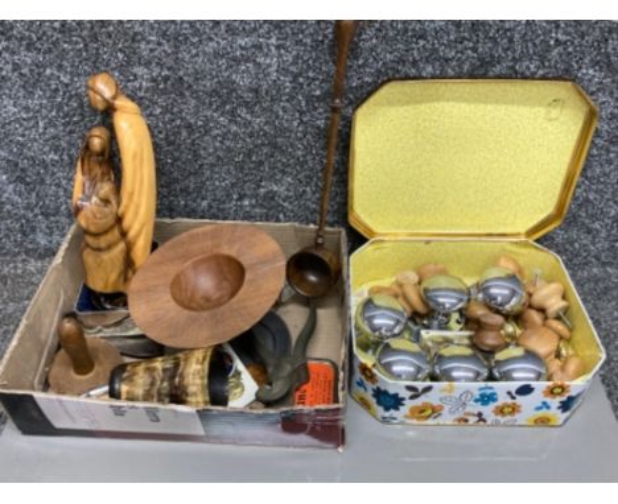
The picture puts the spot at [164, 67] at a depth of 110.4 cm.
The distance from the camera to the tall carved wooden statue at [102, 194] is 104.6 cm.
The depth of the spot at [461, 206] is 119.4 cm.
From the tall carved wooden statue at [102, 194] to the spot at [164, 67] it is 18.2 cm.
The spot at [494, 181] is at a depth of 117.0 cm.
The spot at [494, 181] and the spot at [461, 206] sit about 5.6 cm from each other.
